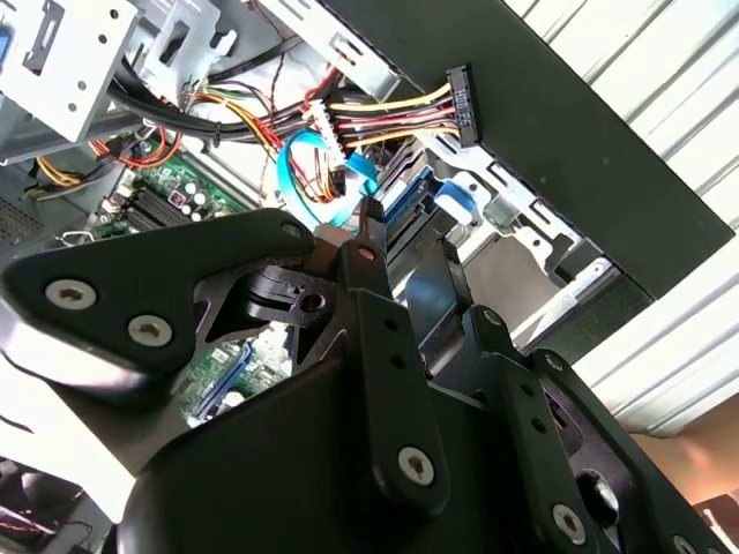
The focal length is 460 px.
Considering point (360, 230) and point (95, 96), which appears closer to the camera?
point (360, 230)

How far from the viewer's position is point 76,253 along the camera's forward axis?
73mm

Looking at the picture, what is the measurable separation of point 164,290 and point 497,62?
0.13m

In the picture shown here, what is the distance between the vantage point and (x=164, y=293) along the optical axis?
75 mm

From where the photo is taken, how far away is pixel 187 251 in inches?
3.41

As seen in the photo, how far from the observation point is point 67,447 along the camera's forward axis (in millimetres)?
67

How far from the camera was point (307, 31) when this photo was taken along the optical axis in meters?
0.15

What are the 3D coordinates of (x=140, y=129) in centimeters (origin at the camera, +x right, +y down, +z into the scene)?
(-15.7, -10.0, 31.3)

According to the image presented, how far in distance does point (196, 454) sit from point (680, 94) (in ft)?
1.22

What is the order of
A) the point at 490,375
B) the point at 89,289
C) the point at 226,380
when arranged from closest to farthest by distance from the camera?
the point at 89,289
the point at 490,375
the point at 226,380

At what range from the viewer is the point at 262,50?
31.2 cm

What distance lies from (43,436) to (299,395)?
0.04 meters

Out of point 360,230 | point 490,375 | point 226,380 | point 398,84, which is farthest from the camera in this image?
point 226,380

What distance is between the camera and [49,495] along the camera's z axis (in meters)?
0.33

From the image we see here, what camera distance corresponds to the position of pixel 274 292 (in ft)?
0.35

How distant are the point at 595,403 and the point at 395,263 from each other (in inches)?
4.32

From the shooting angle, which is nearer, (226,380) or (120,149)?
(120,149)

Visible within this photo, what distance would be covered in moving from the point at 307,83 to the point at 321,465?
29.9 centimetres

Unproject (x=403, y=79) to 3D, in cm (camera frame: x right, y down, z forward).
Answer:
(1.2, -6.8, 15.8)

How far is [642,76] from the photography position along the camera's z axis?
304 mm

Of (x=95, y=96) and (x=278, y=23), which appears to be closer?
(x=95, y=96)

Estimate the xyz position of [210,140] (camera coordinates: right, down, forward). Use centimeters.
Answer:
(-9.8, -8.4, 28.3)

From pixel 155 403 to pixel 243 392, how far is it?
380 mm
